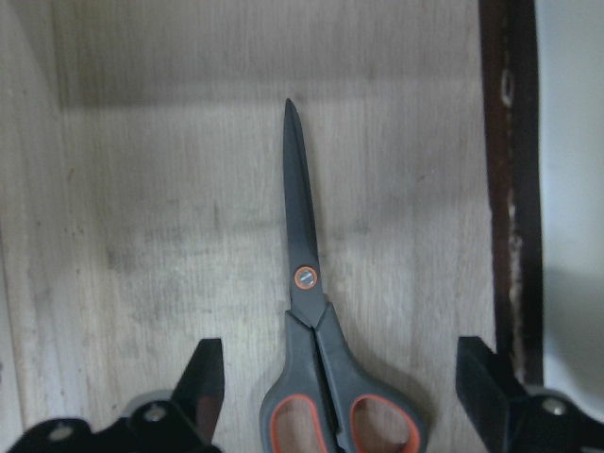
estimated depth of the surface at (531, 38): 6.8 inches
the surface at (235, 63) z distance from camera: 7.9 inches
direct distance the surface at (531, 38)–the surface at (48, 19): 7.9 inches
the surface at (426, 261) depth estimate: 8.5 inches
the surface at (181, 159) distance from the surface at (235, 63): 2.0 inches
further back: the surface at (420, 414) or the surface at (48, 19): the surface at (420, 414)
